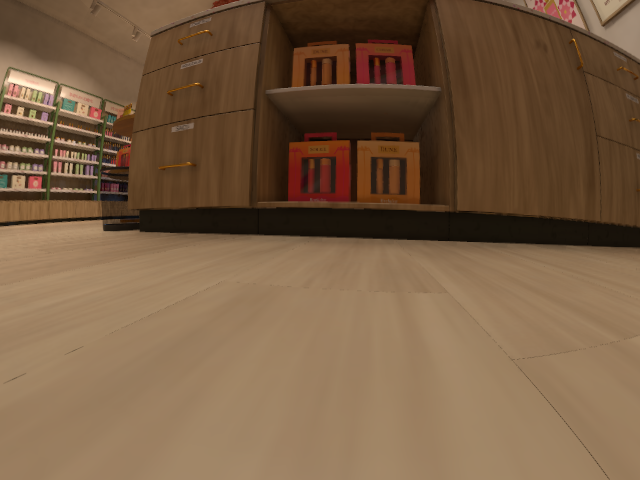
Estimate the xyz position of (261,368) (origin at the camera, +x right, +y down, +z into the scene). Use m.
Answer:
(-0.027, 0.060, 0.118)

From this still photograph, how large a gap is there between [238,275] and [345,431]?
0.254 m

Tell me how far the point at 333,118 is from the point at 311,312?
103.4 cm

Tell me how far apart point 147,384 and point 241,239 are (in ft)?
2.179

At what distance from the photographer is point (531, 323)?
0.152 m

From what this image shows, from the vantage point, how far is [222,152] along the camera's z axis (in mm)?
811

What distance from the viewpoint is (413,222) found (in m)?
0.799

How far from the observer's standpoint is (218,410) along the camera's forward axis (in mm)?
84

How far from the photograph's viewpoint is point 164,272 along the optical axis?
0.994 ft

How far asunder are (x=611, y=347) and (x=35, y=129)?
17.394 feet

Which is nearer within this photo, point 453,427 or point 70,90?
point 453,427

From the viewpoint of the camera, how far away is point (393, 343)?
0.478 feet

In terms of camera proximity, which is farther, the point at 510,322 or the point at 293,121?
the point at 293,121

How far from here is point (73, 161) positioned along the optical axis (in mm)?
3175

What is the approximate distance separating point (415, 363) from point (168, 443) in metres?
0.112

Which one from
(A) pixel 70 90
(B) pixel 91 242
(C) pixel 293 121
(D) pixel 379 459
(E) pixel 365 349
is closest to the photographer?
(D) pixel 379 459

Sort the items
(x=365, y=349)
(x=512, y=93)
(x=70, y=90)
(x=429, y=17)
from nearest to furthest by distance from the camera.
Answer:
(x=365, y=349), (x=512, y=93), (x=429, y=17), (x=70, y=90)

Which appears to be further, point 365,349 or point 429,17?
point 429,17

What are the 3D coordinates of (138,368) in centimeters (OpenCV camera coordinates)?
(-8.5, 6.0, 10.2)

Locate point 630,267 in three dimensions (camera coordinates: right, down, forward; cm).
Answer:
(60.6, 5.4, 29.4)

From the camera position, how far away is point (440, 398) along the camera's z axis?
3.61 inches

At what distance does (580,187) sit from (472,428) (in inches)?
39.48

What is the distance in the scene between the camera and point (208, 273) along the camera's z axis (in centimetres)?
31.2
